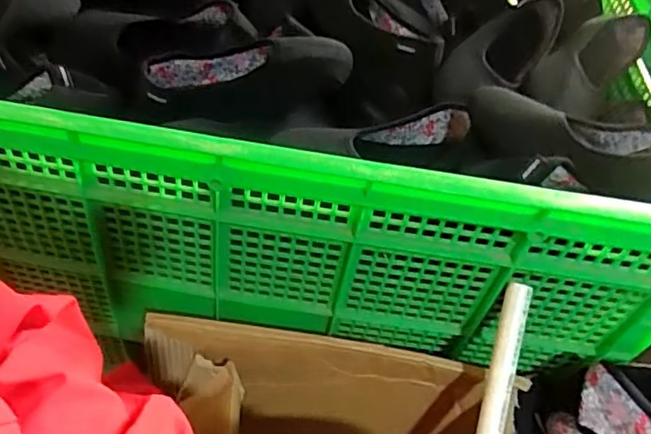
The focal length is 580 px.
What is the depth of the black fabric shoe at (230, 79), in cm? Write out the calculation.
Edge pixels: (135, 103), (353, 65)
Actual size parallel to the image plane ≈ 24.7 cm
Apparent size = √((353 - 135)² + (103 - 65)²) = 221 px
Depth = focal length × actual size / apparent size = 580 × 24.7 / 221 = 64.8 cm
